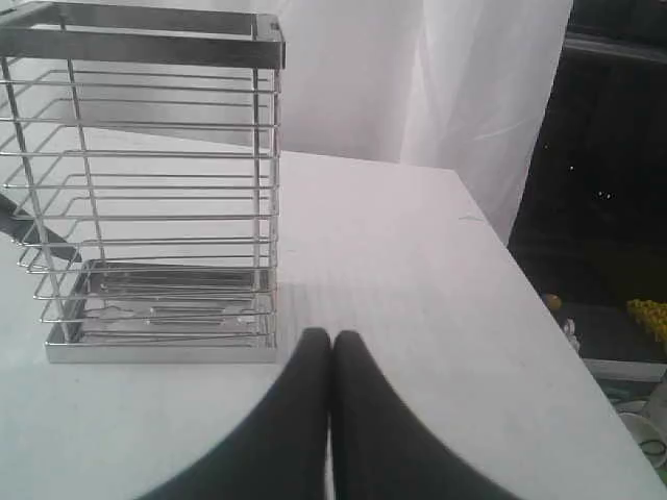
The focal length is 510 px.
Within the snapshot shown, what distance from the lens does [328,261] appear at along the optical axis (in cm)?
48.3

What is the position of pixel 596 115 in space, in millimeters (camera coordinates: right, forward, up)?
(942, 1847, 393)

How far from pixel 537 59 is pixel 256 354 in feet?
1.925

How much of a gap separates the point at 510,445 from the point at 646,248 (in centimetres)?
210.2

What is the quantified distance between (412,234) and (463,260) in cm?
6.3

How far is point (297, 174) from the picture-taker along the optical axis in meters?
0.658

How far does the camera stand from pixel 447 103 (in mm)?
755

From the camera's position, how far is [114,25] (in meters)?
0.363

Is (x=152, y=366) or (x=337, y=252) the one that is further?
(x=337, y=252)

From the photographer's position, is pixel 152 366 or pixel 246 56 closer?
pixel 246 56

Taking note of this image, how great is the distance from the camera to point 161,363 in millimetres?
352

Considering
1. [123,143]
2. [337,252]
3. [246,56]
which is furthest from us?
[123,143]

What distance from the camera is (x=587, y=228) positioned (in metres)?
2.138

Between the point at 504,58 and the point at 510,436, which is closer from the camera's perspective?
the point at 510,436

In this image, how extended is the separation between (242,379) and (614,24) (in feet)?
4.623

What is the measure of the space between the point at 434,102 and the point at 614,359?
123.7 cm

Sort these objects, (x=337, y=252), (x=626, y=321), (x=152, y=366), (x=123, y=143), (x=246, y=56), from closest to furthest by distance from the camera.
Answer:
(x=246, y=56)
(x=152, y=366)
(x=337, y=252)
(x=123, y=143)
(x=626, y=321)

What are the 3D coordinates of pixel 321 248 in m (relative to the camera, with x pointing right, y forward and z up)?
(-0.010, 0.504, -0.023)

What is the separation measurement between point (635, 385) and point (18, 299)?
161.1 cm

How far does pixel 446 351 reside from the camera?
0.392 metres

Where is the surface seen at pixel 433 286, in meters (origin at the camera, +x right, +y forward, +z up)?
(0.091, 0.465, -0.056)

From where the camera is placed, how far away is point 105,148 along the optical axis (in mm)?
660

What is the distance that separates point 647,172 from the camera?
1975 millimetres
